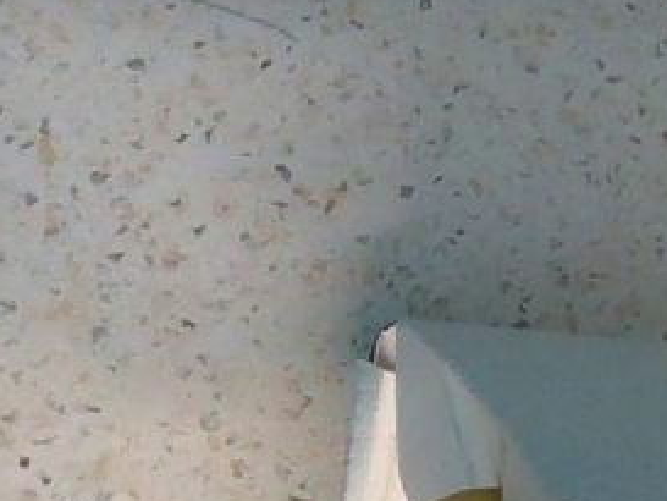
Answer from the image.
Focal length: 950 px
Please report the distance between the lens and the spot at pixel (433, 47). (Unit: millimeters) Just the number.
200
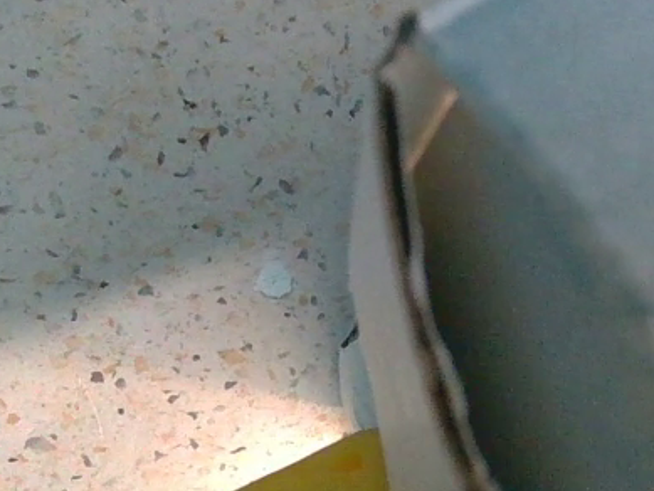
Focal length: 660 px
Please report the distance between the lens and the spot at pixel (263, 24). (Unit: millimeters) Just the number.
133
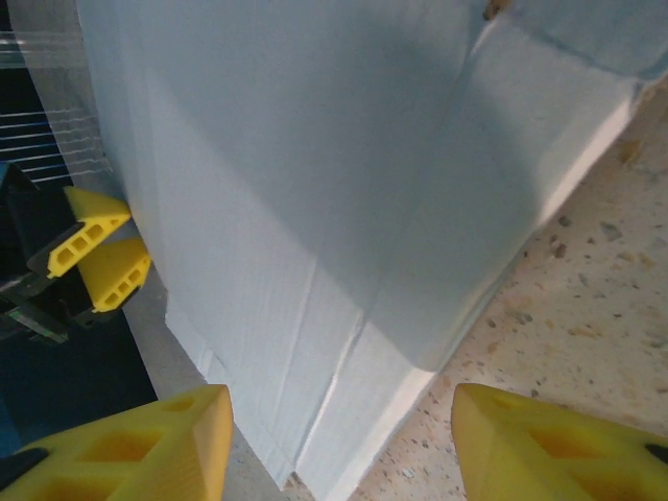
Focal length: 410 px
Please report the distance between the lens and the spot at pixel (133, 227). (Unit: millimeters) Just the number.
337
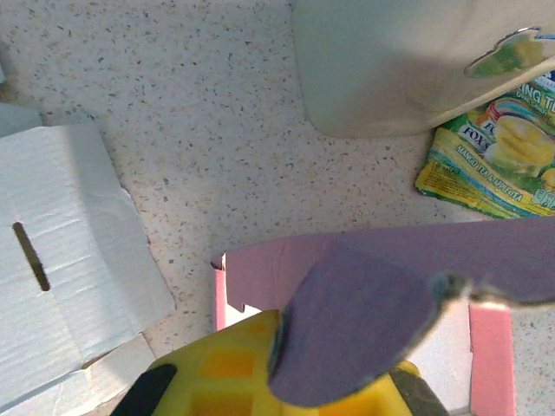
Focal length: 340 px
Please report the distance between the lens and the spot at pixel (541, 200). (Unit: millimeters) Just the number.
265
